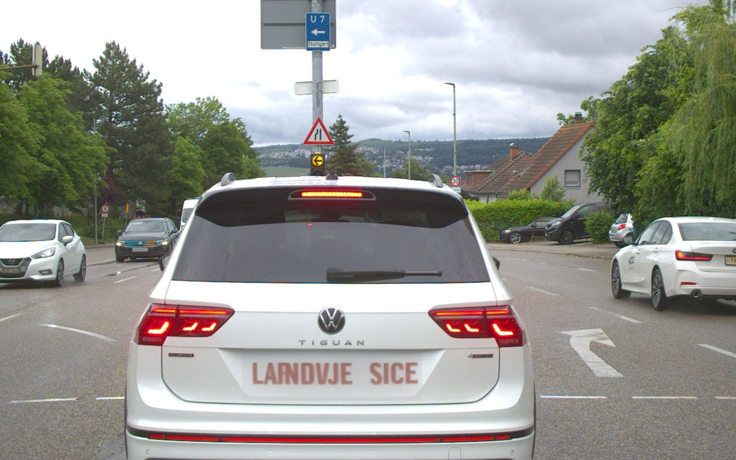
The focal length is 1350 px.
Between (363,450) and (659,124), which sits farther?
(659,124)

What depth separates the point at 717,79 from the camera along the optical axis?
4026 centimetres

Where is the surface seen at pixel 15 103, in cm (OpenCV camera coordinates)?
(-1698, -606, 6479)

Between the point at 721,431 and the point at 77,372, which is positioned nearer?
the point at 721,431

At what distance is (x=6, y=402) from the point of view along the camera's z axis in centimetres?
1075

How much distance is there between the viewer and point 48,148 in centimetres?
7983

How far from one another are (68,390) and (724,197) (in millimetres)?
31025

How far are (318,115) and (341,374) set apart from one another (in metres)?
30.1

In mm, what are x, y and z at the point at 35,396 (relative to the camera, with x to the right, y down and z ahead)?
(-2725, 1363, 11067)

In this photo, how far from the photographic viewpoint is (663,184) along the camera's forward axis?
1658 inches

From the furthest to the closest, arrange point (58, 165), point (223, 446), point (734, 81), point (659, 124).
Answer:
1. point (58, 165)
2. point (659, 124)
3. point (734, 81)
4. point (223, 446)

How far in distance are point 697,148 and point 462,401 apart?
3079cm

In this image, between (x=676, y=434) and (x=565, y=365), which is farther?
(x=565, y=365)

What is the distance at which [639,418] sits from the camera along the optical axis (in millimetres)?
10031

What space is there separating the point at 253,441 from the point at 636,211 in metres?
45.9

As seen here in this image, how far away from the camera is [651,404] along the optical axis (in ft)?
35.1

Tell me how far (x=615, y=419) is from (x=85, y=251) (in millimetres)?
21730

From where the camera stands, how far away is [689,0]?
40.0 metres

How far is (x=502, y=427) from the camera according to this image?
539 centimetres

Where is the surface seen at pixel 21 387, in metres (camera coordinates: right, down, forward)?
(-2.99, 1.35, 11.64)

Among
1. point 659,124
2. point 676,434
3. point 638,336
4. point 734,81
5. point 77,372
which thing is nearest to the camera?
point 676,434

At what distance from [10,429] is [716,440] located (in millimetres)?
4848

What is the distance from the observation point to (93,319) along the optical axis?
1918 cm
